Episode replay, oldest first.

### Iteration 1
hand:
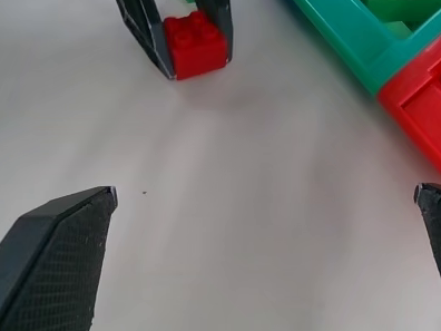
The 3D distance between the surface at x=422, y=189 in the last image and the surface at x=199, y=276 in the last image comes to 119 mm.

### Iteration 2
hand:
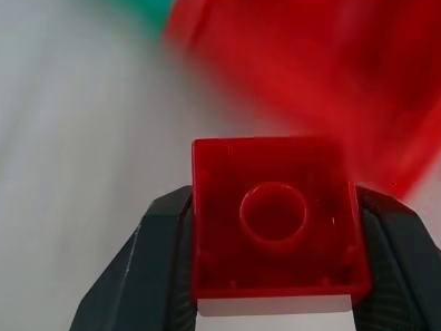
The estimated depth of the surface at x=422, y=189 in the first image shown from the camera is 102 mm.
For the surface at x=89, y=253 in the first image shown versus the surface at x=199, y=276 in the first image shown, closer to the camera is the surface at x=89, y=253 in the first image shown.
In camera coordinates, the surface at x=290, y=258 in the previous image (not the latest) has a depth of 204 mm.
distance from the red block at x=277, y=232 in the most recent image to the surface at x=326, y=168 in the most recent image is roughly 16 mm
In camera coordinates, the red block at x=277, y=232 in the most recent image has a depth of 81 mm.
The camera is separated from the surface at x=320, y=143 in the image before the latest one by 250 mm.
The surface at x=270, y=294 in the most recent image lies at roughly 73 mm from the camera.
